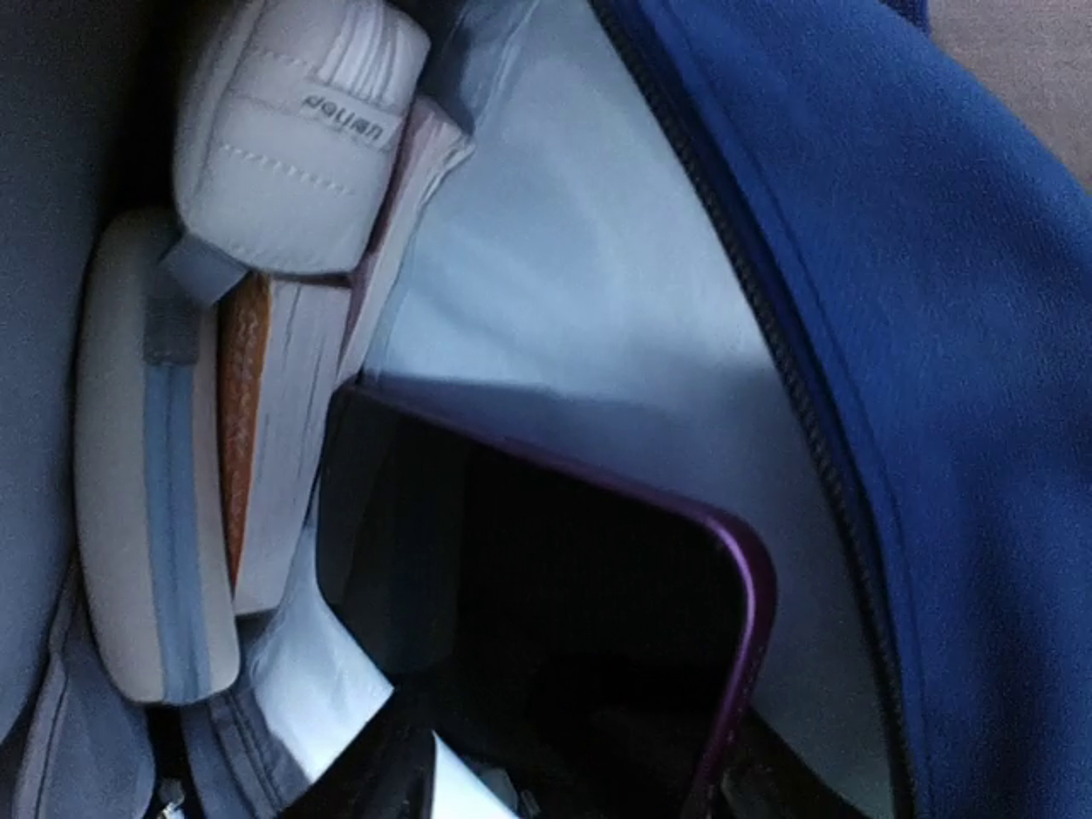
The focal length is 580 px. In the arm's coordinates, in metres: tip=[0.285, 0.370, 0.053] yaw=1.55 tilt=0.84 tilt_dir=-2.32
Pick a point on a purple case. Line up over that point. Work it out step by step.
Purple case: at (528, 598)
Spot straight below the gripper: (574, 710)
Gap right in the image ≈ -0.011 m
Gap up in the image ≈ 0.020 m
Image right, in the arm's axes = (cos(yaw), sin(yaw)) = (cos(1.55), sin(1.55)) = (0.021, 1.000)
Image up, in the arm's axes = (-sin(yaw), cos(yaw)) = (-1.000, 0.021)
Move = gap right × image right + gap up × image up = -0.011 × (0.021, 1.000) + 0.020 × (-1.000, 0.021) = (-0.020, -0.011) m
Goal = tip + move = (0.285, 0.370) + (-0.020, -0.011) = (0.265, 0.359) m
Distance to move = √((-0.020)² + (-0.011)²) = 0.023 m
Lined up before the move (within 0.02 m)? 0.023 ≥ 0.02, so no
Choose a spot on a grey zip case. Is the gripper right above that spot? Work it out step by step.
Grey zip case: at (147, 493)
Spot straight below the gripper: (574, 710)
Gap right in the image ≈ -0.136 m
Gap up in the image ≈ 0.035 m
Image right, in the arm's axes = (cos(yaw), sin(yaw)) = (cos(1.55), sin(1.55)) = (0.021, 1.000)
Image up, in the arm's axes = (-sin(yaw), cos(yaw)) = (-1.000, 0.021)
Move = gap right × image right + gap up × image up = -0.136 × (0.021, 1.000) + 0.035 × (-1.000, 0.021) = (-0.038, -0.135) m
Goal = tip + move = (0.285, 0.370) + (-0.038, -0.135) = (0.247, 0.235) m
Distance to move = √((-0.038)² + (-0.135)²) = 0.140 m
Lined up (within 0.02 m)? 0.140 ≥ 0.02, so no
